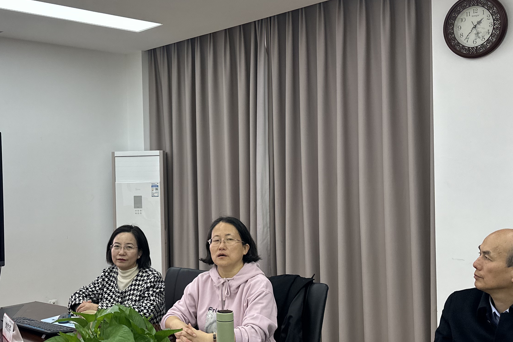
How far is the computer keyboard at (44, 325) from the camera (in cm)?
266.4
